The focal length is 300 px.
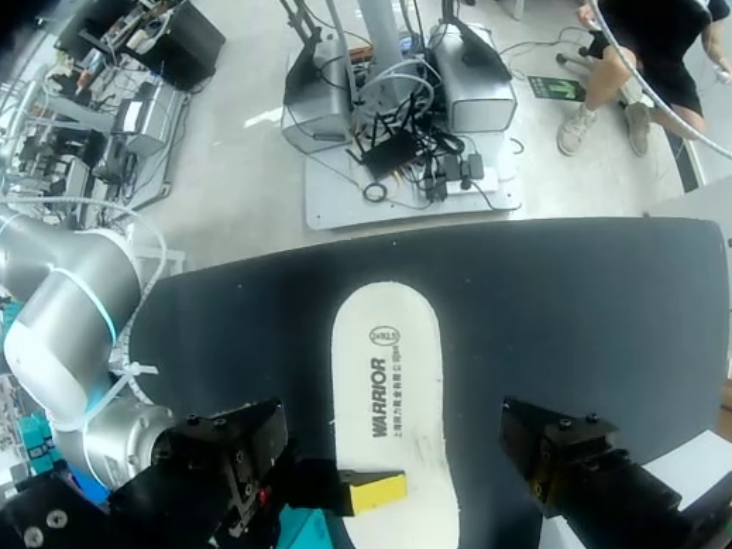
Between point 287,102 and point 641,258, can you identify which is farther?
point 287,102

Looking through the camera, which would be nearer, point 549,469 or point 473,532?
point 549,469

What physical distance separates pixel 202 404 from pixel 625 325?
653mm

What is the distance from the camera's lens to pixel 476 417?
31.7 cm

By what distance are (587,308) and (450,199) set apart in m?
0.703

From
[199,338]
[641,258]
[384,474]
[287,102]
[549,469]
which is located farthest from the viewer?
[287,102]

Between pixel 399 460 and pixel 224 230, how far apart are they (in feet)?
4.283

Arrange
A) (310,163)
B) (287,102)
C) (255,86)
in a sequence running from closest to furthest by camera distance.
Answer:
(287,102) < (310,163) < (255,86)

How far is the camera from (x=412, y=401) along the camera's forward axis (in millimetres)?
165

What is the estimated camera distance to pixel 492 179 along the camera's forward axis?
2.948ft

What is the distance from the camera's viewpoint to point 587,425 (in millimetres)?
57

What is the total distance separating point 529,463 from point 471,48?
105.1cm

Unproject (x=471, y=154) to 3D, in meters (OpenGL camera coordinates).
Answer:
(0.344, 0.406, -0.895)

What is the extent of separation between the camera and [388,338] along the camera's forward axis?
0.171 m

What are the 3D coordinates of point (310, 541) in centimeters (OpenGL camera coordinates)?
(-8.9, -37.5, -29.2)

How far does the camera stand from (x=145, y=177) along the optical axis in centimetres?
136.4

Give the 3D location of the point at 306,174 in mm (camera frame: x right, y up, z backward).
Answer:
(-235, 392, -1108)

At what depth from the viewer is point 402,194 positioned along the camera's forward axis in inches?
39.23

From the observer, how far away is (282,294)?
38.5 centimetres

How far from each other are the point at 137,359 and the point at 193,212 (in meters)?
1.048

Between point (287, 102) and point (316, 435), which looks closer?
point (316, 435)

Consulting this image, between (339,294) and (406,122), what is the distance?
831mm

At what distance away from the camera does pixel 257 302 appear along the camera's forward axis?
0.394 metres
